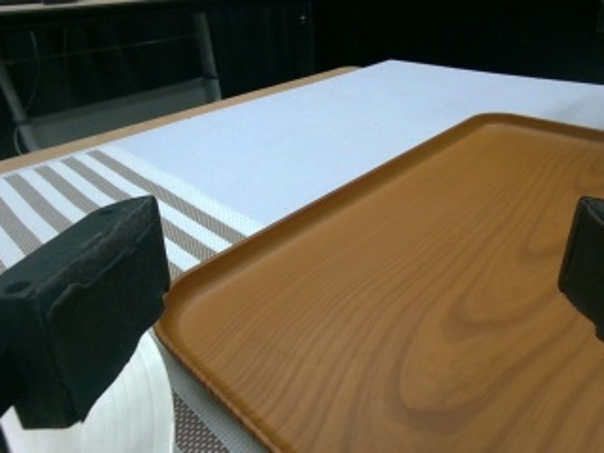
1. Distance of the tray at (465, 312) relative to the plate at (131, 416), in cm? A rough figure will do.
The Euclidean distance from the plate at (131, 416) to the tray at (465, 312) measures 14 centimeters.
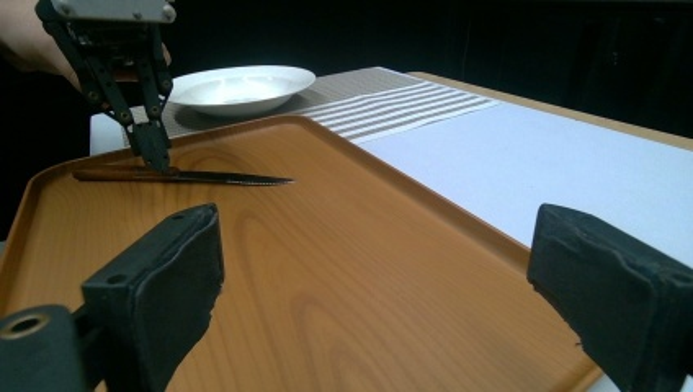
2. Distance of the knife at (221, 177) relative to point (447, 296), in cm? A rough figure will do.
The Euclidean distance from point (447, 296) to the knife at (221, 177) measures 21 centimeters.
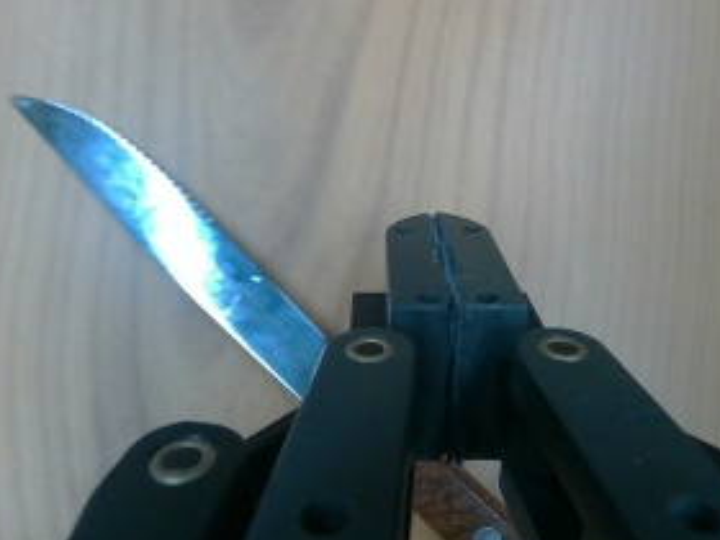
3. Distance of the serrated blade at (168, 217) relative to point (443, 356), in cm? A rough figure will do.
The Euclidean distance from point (443, 356) to the serrated blade at (168, 217) measures 8 centimeters.
